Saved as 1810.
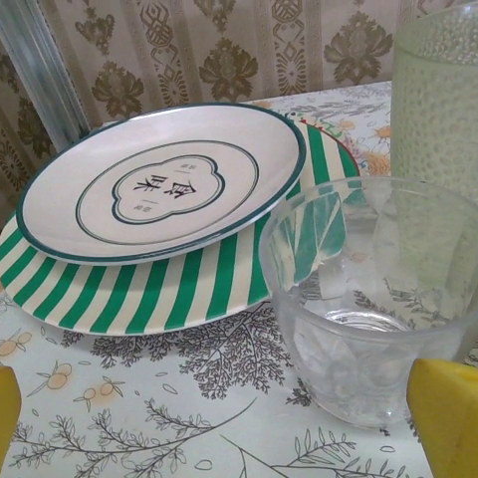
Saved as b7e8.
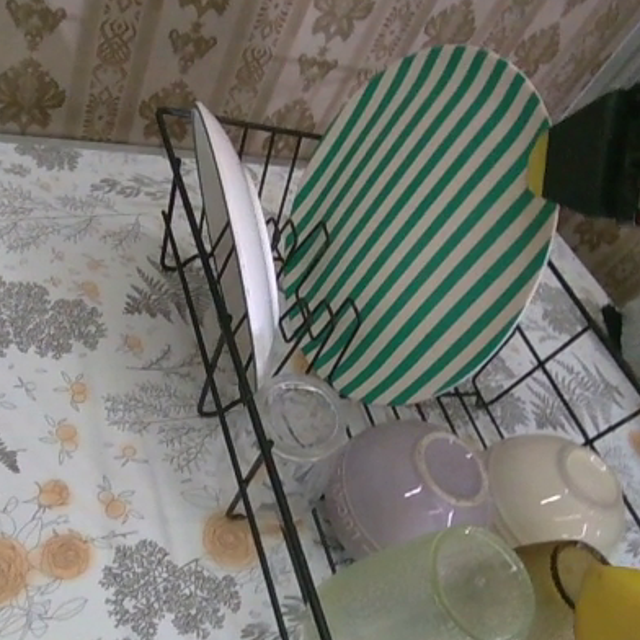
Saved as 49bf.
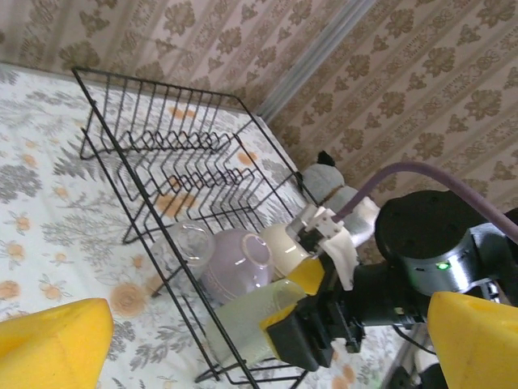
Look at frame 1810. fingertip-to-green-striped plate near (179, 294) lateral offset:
left by 0.6 inches
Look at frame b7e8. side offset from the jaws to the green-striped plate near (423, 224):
right by 4.6 inches
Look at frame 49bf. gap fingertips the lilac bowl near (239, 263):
12.6 inches
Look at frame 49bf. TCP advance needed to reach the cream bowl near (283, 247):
13.1 inches
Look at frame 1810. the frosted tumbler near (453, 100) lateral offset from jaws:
right by 3.2 inches
